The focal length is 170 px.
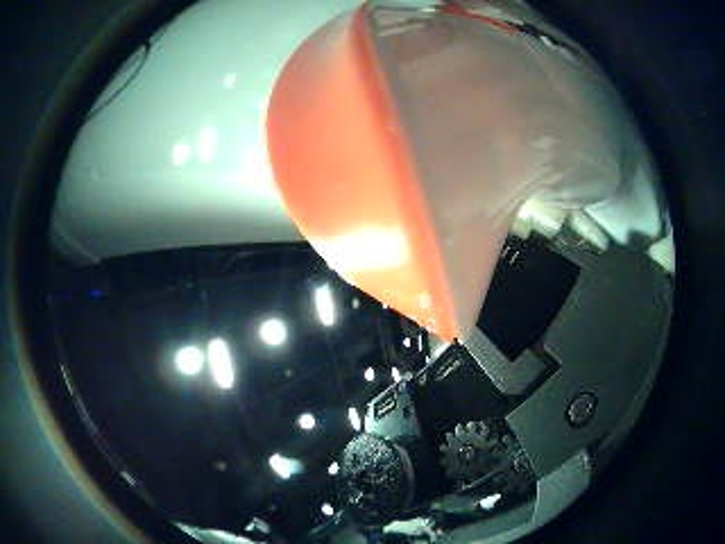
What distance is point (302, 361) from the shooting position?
3127mm

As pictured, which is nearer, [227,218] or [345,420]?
[227,218]

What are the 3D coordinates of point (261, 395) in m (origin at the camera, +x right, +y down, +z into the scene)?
(-1.823, 2.322, 2.421)

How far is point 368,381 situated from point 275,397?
242.4 cm

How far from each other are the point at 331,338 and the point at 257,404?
2.08 m

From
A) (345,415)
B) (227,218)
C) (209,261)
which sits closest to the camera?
(227,218)

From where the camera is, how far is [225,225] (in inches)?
71.01

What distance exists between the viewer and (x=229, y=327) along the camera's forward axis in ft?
8.06

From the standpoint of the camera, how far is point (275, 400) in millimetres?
2538

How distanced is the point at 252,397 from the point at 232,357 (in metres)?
0.85

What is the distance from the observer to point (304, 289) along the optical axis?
354.7cm

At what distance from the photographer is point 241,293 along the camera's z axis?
8.963 ft

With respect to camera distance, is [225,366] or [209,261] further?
[209,261]

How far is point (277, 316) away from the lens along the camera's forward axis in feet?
10.09

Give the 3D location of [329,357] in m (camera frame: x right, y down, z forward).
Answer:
(-0.682, 1.922, 3.506)

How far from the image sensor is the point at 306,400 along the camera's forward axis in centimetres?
290.7

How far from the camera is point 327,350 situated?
3.52 m

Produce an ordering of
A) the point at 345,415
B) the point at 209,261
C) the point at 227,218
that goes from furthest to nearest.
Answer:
the point at 345,415 > the point at 209,261 > the point at 227,218

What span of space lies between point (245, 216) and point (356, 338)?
3.59 meters

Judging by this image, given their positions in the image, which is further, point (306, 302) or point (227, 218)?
point (306, 302)

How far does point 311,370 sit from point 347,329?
127.5 centimetres

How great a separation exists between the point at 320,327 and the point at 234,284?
76.34 inches

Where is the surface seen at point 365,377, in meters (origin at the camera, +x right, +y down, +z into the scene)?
(0.131, 2.721, 3.907)
